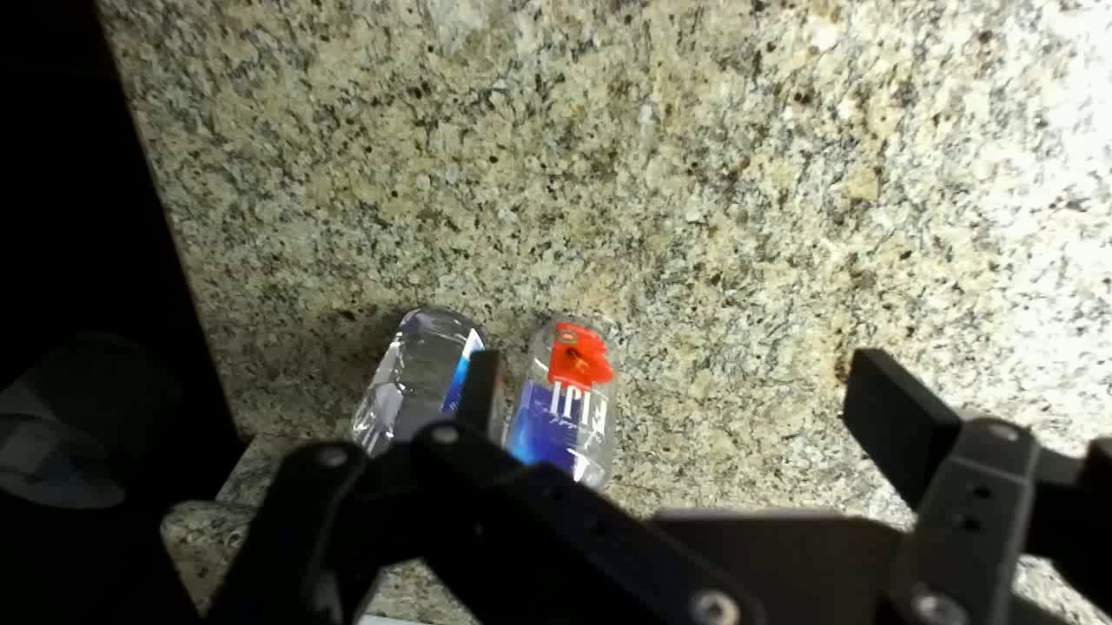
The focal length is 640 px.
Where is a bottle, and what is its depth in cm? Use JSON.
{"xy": [558, 432], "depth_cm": 39.1}
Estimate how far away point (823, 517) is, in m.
0.099
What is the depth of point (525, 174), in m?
0.409
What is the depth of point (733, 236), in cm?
42.0
